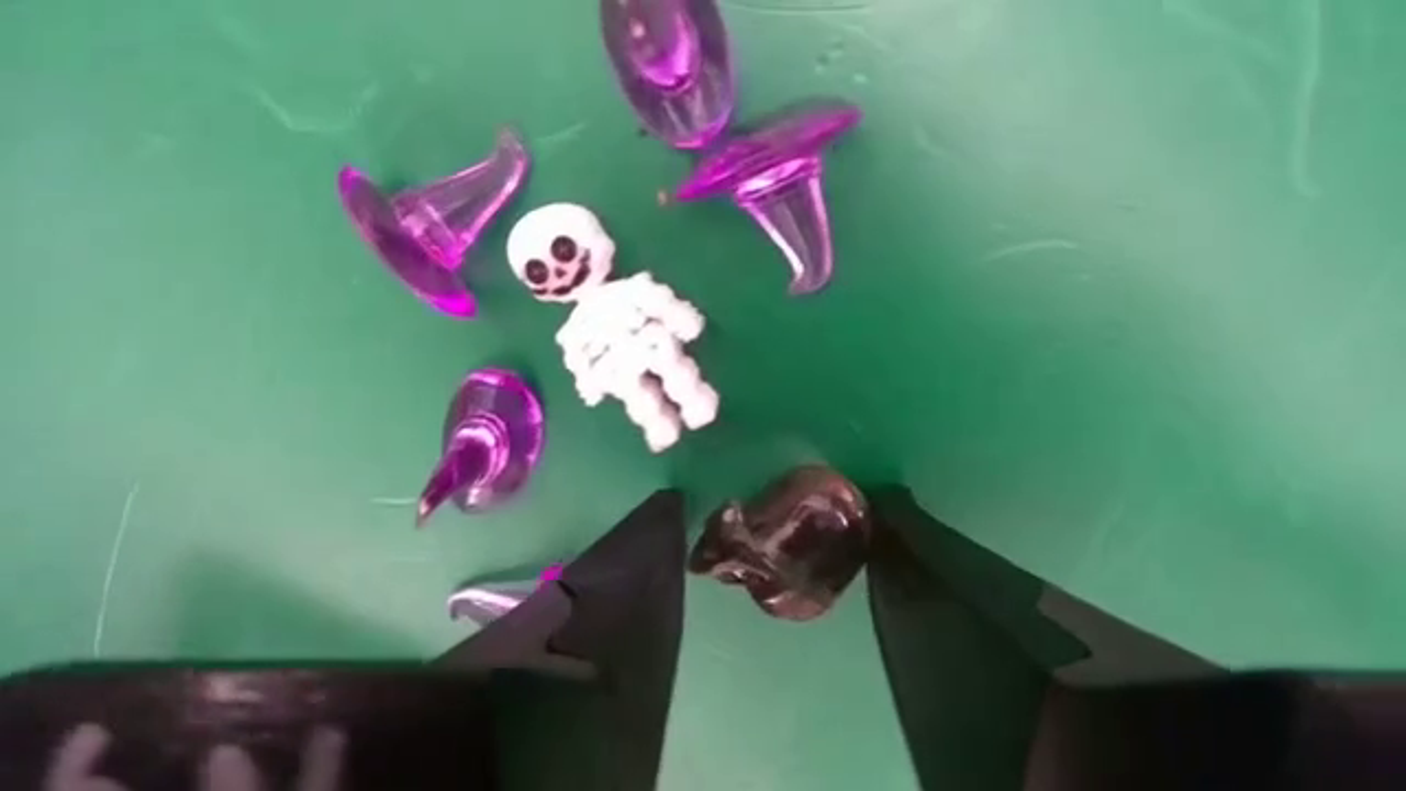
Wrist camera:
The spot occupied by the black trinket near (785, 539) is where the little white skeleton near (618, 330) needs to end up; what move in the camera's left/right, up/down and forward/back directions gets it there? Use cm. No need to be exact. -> right: 2, then down: 3, then back: 0
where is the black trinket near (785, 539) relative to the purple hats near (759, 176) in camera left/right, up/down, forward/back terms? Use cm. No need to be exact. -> right: 0, then down: 5, then forward: 1
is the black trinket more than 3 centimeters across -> no
